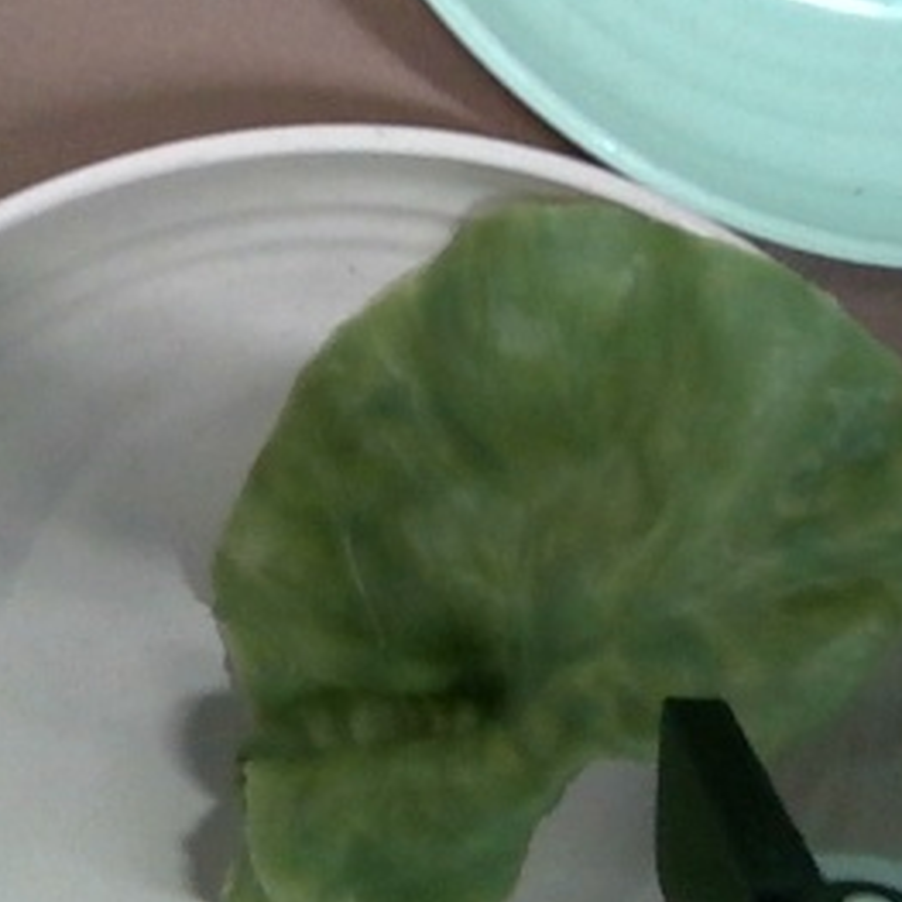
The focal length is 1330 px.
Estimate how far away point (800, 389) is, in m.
0.17
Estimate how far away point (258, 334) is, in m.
0.18
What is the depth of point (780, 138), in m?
0.18
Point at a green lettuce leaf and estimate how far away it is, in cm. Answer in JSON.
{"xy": [605, 471], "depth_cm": 17.6}
